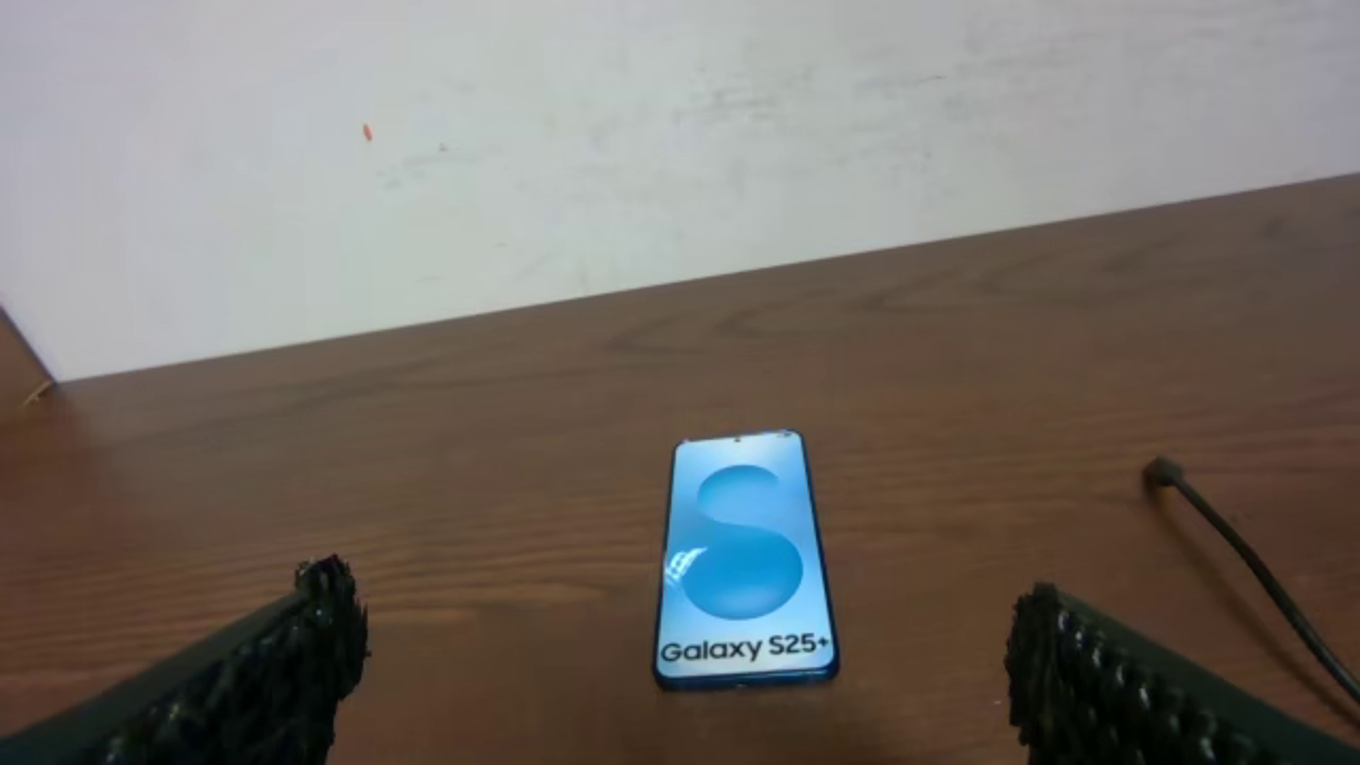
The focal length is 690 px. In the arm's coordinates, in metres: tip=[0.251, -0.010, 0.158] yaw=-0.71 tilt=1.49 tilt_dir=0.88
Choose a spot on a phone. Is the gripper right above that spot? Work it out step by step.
Phone: at (744, 604)
Spot straight below the gripper: below the picture
Offset right in the picture ≈ 0.004 m
Offset up in the picture ≈ 0.142 m
Picture right, in the arm's axes = (cos(yaw), sin(yaw)) = (cos(-0.71), sin(-0.71)) = (0.758, -0.652)
Picture up, in the arm's axes = (-sin(yaw), cos(yaw)) = (0.652, 0.758)
Move = offset right × picture right + offset up × picture up = 0.004 × (0.758, -0.652) + 0.142 × (0.652, 0.758) = (0.096, 0.105) m
New position = tip + move = (0.251, -0.010) + (0.096, 0.105) = (0.347, 0.095) m
Distance to move = √(0.096² + 0.105²) = 0.142 m
Lined up (within 0.02 m)? 0.142 ≥ 0.02, so no
